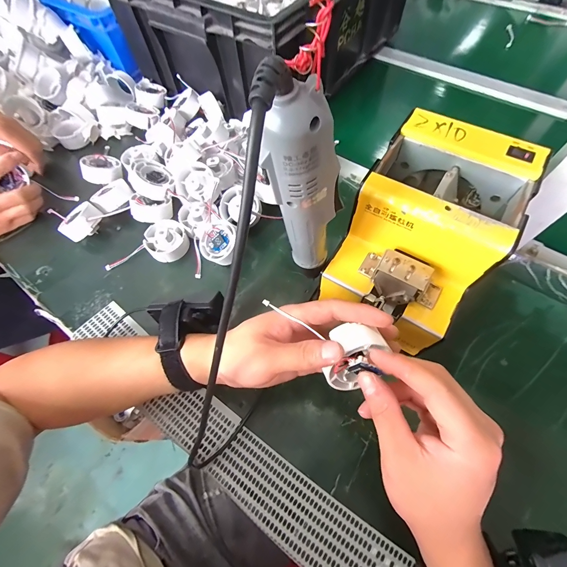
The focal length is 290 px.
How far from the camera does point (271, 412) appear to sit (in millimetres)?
297

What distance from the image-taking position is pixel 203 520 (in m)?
0.377

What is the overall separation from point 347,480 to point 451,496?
0.123 metres

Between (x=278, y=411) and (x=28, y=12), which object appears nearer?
(x=278, y=411)

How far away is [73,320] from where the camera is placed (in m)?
0.355

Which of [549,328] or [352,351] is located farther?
[549,328]

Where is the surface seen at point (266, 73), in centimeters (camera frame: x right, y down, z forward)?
(-0.6, -7.8, 10.6)

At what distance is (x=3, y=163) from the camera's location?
1.296 feet

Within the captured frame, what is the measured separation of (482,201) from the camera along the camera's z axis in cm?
27.9

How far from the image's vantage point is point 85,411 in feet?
0.891

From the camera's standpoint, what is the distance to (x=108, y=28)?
1.620 feet

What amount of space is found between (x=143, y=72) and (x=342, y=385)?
2.212 feet

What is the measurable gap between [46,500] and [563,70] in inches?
77.92

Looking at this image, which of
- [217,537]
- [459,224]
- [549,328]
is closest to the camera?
[459,224]

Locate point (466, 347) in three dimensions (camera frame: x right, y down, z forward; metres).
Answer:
(0.206, 0.072, 0.322)

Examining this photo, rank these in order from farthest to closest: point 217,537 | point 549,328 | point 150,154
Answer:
point 150,154 > point 217,537 > point 549,328

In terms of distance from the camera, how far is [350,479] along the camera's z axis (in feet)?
0.883

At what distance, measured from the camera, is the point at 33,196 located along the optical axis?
420 millimetres

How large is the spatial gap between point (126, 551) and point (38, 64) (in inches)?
30.10

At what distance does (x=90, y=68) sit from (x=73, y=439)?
113.1cm

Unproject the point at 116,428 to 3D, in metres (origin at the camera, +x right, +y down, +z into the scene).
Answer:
(-0.493, 0.429, 0.845)

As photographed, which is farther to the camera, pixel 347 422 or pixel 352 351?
pixel 347 422

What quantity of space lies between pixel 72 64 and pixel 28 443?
2.025 ft
